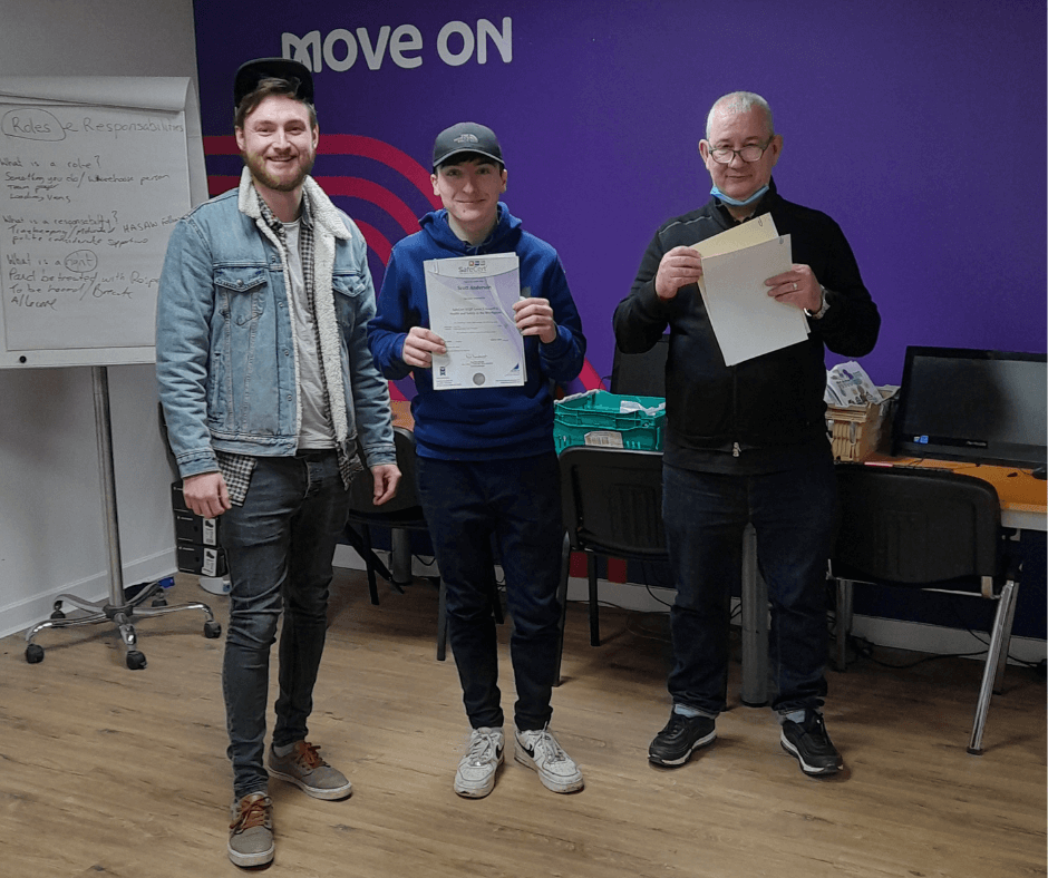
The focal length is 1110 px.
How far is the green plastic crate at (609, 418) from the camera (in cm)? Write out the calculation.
Opposite edges: (553, 423), (666, 421)
Physical size ≈ 36.4 cm
Size in the image = √((666 − 553)² + (423 − 421)²) = 113 px
Distance = focal length × physical size / size in the image = 1110 × 36.4 / 113 = 357.6 cm
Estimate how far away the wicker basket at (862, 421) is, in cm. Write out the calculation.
Opposite edges: (885, 385), (885, 452)
Physical size ≈ 20.7 cm
Size in the image = 452 − 385 = 67 px
Distance = focal length × physical size / size in the image = 1110 × 20.7 / 67 = 342.9 cm
